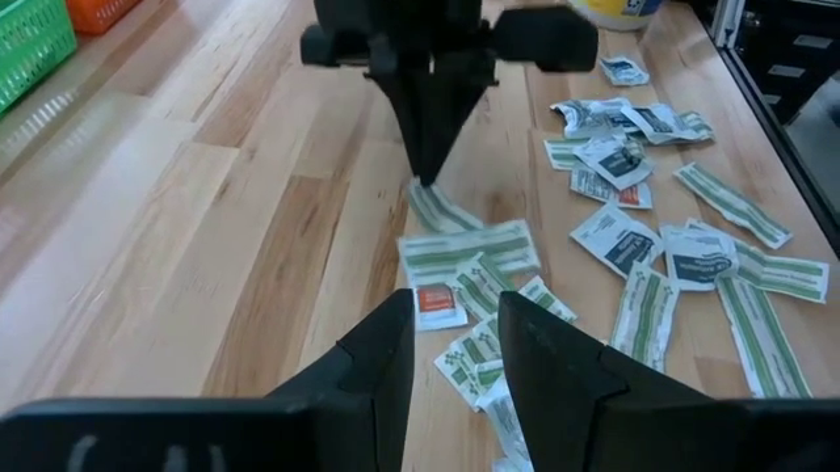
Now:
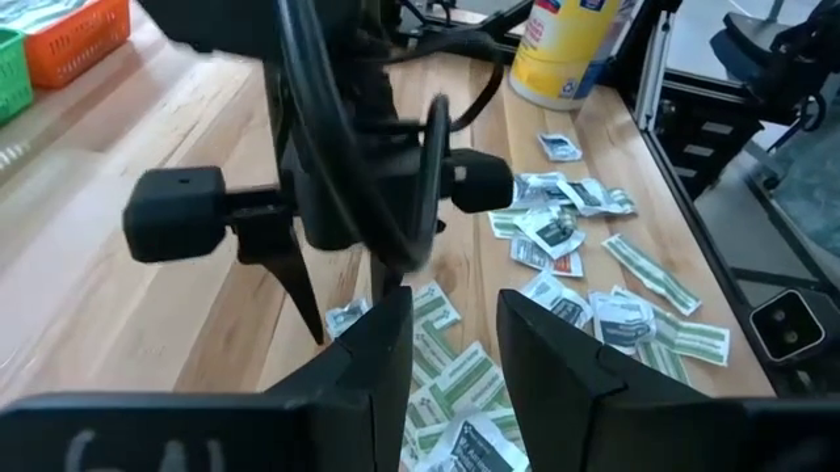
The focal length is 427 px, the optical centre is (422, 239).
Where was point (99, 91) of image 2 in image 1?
[139, 34]
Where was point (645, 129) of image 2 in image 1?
[723, 46]
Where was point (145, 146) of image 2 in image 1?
[187, 87]
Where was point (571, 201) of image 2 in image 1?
[638, 128]
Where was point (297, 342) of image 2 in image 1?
[349, 278]
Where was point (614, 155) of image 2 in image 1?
[687, 77]
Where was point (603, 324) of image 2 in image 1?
[676, 259]
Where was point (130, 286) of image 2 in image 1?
[183, 223]
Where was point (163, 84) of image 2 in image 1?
[200, 24]
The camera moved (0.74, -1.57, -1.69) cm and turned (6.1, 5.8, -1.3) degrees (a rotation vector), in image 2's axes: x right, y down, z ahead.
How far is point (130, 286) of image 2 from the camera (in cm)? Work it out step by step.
In image 1: (183, 223)
Lens distortion: small
With the camera's turn undone = (183, 223) rotated by (-6.1, -5.8, 1.3) degrees = (122, 263)
Shift in y = 263 - 286 = -23 px
Pixels from centre = 263 - 239 = 24 px
Depth = (focal length · move down - pixels from centre · move ahead) / shift = (427 · (-1.57) - 24 · (-1.69)) / (-23) = (-670.39 - (-40.56)) / (-23) = -629.83 / (-23) = 27.4 cm
